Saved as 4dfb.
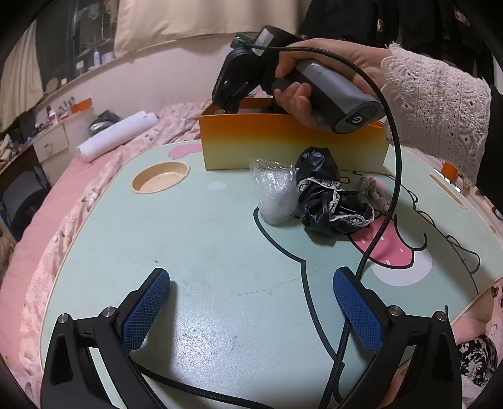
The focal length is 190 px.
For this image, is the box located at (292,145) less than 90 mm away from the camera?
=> No.
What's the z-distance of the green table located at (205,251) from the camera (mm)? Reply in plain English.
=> The distance between the lens and the green table located at (205,251) is 131 mm.
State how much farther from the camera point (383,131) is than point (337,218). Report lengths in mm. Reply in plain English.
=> The distance from the camera to point (383,131) minus the distance to point (337,218) comes out to 57 mm.
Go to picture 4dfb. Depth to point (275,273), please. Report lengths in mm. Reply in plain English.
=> Point (275,273) appears at a camera distance of 118 mm.
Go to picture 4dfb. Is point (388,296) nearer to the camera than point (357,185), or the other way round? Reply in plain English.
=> Between point (357,185) and point (388,296), the one more in the foreground is point (388,296).
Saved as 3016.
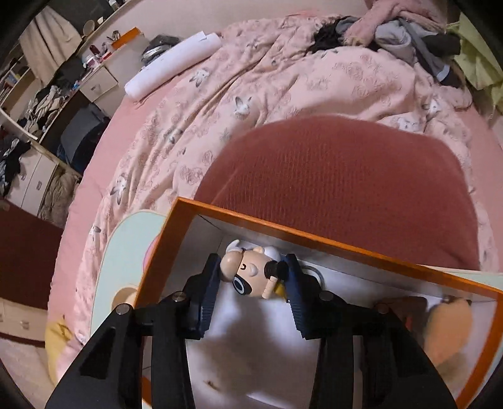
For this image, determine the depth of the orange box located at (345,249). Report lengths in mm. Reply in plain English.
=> As far as I can tell, the orange box located at (345,249) is 72 mm from the camera.
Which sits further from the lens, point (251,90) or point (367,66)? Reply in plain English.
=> Of point (367,66) and point (251,90), the more distant from the viewpoint is point (251,90).
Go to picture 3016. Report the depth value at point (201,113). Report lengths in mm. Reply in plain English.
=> The depth of point (201,113) is 454 mm.
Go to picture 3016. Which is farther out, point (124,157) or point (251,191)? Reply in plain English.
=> Of point (124,157) and point (251,191), the more distant from the viewpoint is point (124,157).
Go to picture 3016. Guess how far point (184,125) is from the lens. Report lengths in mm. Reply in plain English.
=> The range from the camera to point (184,125) is 457 mm.
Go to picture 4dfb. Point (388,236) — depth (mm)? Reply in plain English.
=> The distance from the camera to point (388,236) is 139 mm.
